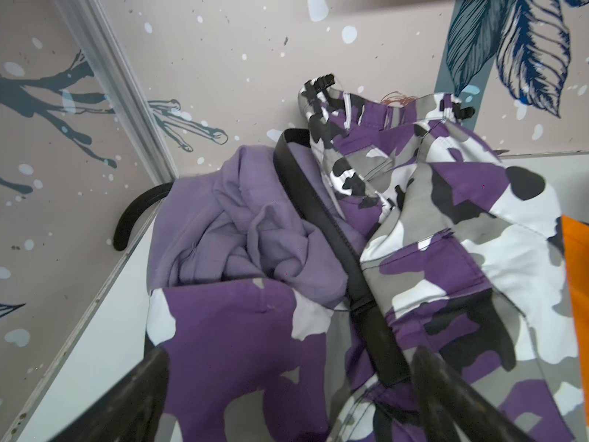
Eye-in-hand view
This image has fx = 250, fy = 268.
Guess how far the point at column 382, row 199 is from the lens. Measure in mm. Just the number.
287

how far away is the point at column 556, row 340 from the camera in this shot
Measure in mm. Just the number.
216

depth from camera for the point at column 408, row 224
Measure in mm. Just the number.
271

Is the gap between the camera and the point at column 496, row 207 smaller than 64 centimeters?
yes

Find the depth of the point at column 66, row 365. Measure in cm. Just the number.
27.8

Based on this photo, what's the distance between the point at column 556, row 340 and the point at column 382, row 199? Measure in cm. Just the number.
18.2

